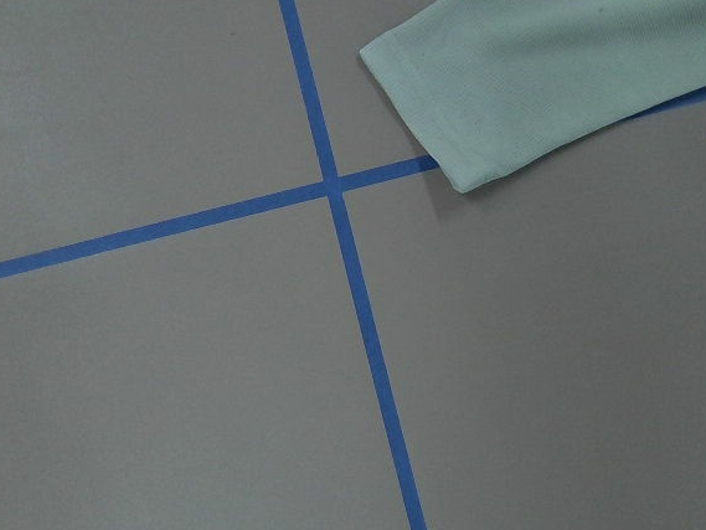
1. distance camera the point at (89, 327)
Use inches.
14.9 inches
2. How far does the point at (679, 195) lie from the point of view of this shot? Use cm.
37.1 centimetres
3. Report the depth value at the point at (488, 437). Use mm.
371 millimetres
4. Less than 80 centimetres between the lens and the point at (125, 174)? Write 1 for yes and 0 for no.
1
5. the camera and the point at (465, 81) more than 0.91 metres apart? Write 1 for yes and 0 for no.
0
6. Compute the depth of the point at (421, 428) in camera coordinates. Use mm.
372 millimetres
